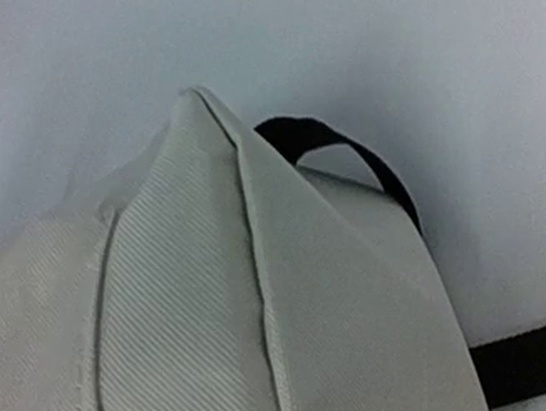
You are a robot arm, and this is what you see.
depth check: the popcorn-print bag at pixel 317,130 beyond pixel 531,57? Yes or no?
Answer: I can't tell, because I don't see any popcorn-print bag.
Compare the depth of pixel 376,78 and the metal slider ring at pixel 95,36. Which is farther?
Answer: I don't see any metal slider ring in this image.
I need to know if the bag at pixel 186,349 is closer than 6 centimetres to the camera. Yes or no?
Answer: No
How far is pixel 66,42 from me, looking through this camera (cm)?
Answer: 44.5 centimetres
